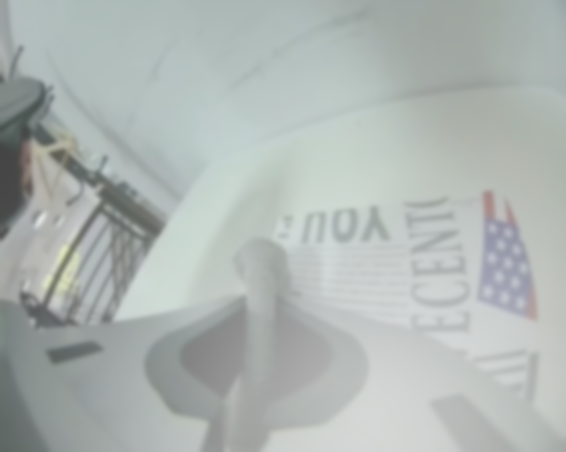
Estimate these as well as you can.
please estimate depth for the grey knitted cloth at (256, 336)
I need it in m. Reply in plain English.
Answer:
The camera sees the grey knitted cloth at (256, 336) at a depth of 0.083 m.
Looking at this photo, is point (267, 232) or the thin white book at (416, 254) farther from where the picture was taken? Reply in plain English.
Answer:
Seen from the camera, of point (267, 232) and the thin white book at (416, 254) the further one is point (267, 232).
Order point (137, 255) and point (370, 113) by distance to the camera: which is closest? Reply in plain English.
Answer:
Out of point (137, 255) and point (370, 113), closest to the camera is point (370, 113).
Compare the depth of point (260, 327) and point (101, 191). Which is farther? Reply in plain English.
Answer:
Ranking point (260, 327) and point (101, 191) by depth, the farther comes out as point (101, 191).
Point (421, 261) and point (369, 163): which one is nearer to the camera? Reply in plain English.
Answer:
Depth-wise, of point (421, 261) and point (369, 163), the nearer is point (421, 261).
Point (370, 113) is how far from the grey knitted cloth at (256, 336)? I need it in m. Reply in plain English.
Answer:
The estimated distance from point (370, 113) to the grey knitted cloth at (256, 336) is 0.312 m.
